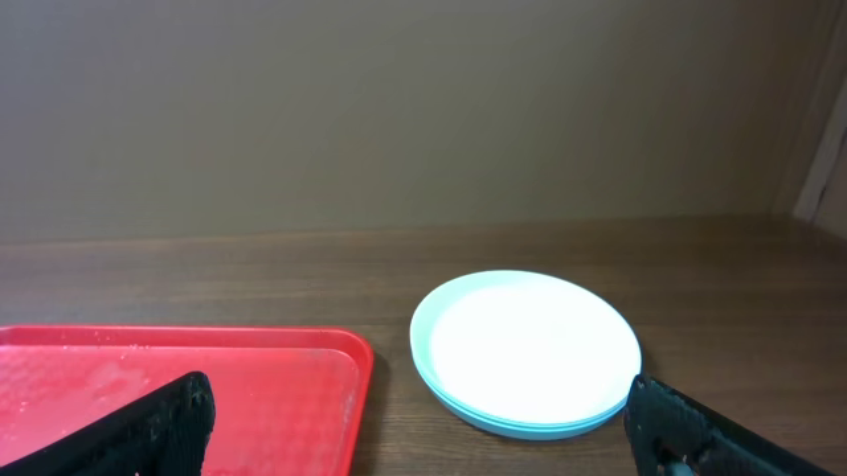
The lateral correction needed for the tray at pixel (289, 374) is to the left.
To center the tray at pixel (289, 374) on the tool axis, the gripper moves 0.112 m to the left and 0.186 m down.
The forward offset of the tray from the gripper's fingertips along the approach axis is 0.209 m.
